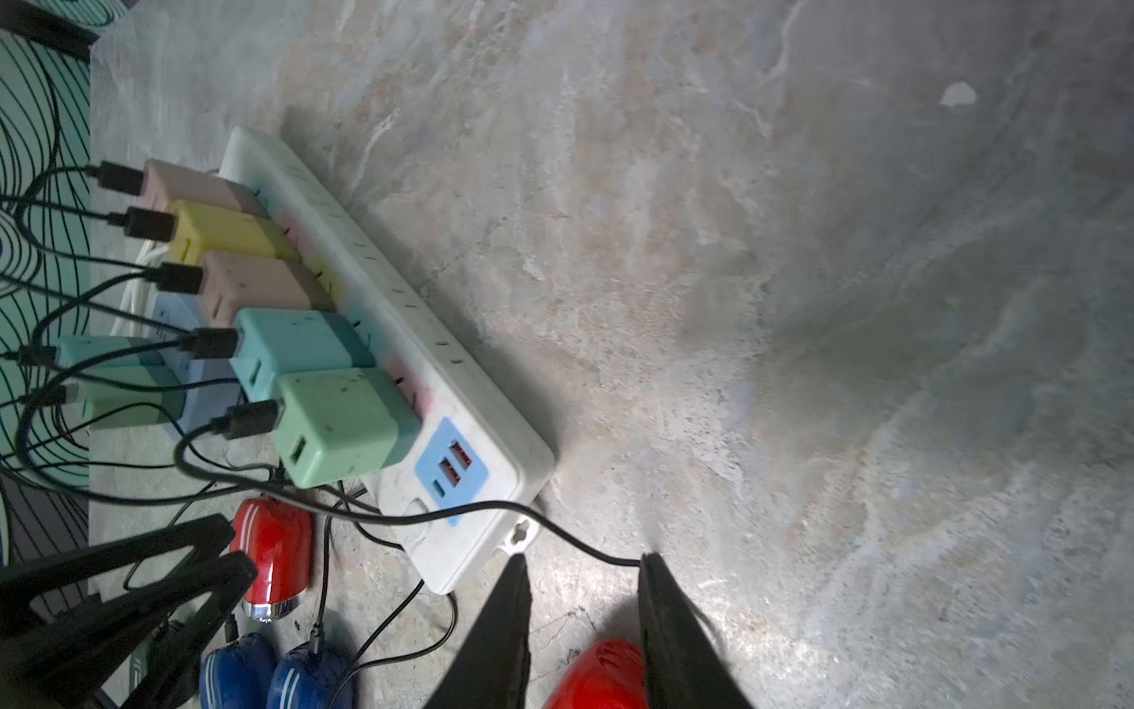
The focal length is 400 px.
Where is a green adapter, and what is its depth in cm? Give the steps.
Position in the image: (348, 426)
Edges: (331, 370), (357, 475)
Span in the image = sqrt((357 - 331)^2 + (475 - 370)^2) = 108 px
Real span: about 4.4 cm
Depth = focal length * real span / span in the image = 400 * 4.4 / 108 = 16.3 cm
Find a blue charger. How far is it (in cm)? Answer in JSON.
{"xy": [175, 308], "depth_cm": 30.3}
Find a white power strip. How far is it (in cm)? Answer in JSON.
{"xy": [478, 456], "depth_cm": 17.1}
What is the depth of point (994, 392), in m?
0.122
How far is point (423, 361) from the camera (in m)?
0.187
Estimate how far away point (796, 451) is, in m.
0.145
